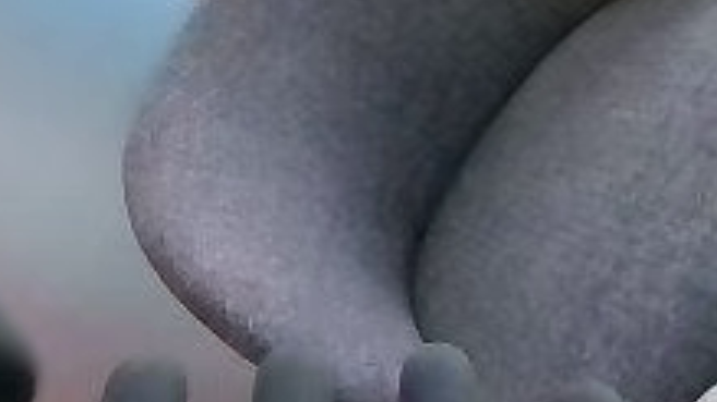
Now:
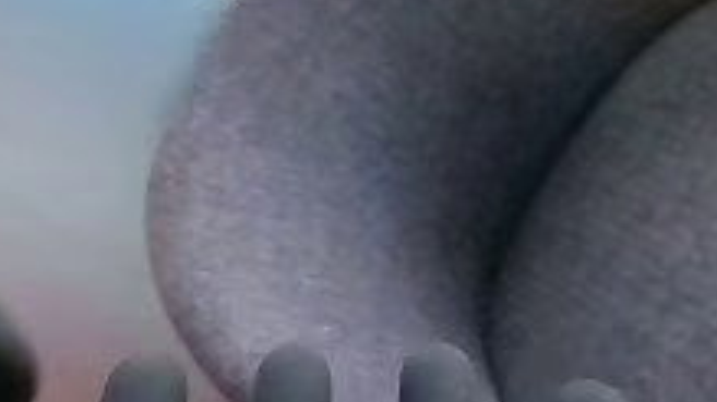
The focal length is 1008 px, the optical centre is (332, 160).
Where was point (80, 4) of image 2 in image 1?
[68, 0]
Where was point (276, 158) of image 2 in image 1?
[236, 130]
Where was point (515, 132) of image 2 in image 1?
[442, 117]
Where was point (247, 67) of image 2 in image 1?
[213, 54]
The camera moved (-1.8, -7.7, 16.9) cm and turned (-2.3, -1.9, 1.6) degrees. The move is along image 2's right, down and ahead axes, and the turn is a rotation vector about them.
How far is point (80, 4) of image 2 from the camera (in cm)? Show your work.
Match in image 1: (68, 0)
Lens distortion: small
Without the rotation = (68, 0) rotated by (2.3, 1.9, -1.6) degrees = (97, -33)
Shift in y = -33 − 4 = -37 px
Pixels from centre = -33 − 160 = -193 px
Depth = (focal length × move down − pixels from centre × move ahead) ÷ shift = (1008 × (-7.7) − (-193) × 16.9) ÷ (-37) = (-7761.6 − (-3261.7)) ÷ (-37) = -4499.9 ÷ (-37) = 121.6 cm
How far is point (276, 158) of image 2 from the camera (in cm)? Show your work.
Match in image 1: (236, 130)
Lens distortion: small
Without the rotation = (236, 130) rotated by (2.3, 1.9, -1.6) degrees = (268, 92)
Shift in y = 92 − 158 = -66 px
Pixels from centre = 92 − 160 = -68 px
Depth = (focal length × move down − pixels from centre × move ahead) ÷ shift = (1008 × (-7.7) − (-68) × 16.9) ÷ (-66) = (-7761.6 − (-1149.2)) ÷ (-66) = -6612.4 ÷ (-66) = 100.2 cm
